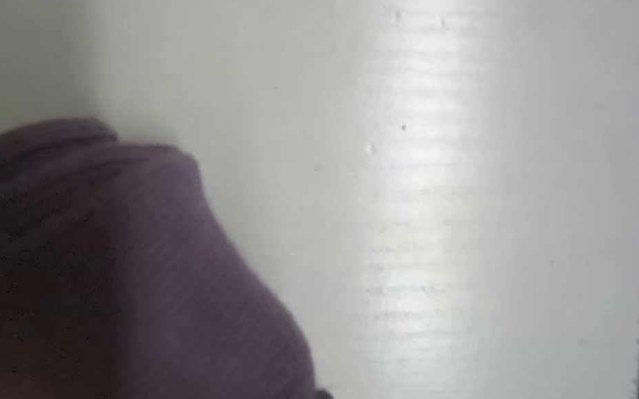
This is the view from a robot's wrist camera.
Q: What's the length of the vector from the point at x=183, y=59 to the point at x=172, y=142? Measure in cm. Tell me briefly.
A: Straight-line distance, the point at x=183, y=59 to the point at x=172, y=142: 2 cm.
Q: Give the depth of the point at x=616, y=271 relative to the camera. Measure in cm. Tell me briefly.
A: Measured from the camera, the point at x=616, y=271 is 14 cm away.
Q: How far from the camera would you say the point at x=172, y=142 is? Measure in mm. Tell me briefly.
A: The estimated depth of the point at x=172, y=142 from the camera is 112 mm.
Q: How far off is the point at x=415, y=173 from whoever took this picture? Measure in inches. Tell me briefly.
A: From the viewpoint of this photo, the point at x=415, y=173 is 5 in away.
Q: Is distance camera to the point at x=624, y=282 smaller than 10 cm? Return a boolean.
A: False
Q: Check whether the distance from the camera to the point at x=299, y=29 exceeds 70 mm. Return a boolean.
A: True
